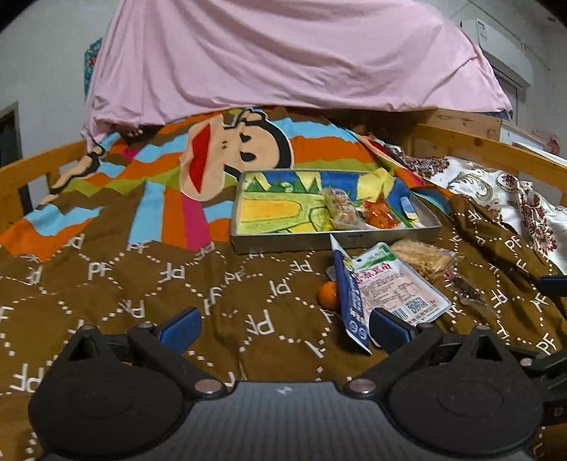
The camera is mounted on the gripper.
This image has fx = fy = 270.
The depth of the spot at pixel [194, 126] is 63.7 centimeters.
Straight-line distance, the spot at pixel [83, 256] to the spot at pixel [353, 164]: 60.8 centimeters.
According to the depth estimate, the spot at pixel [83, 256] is 25.5 centimeters from the camera.
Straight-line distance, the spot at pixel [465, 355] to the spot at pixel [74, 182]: 65.2 centimeters.
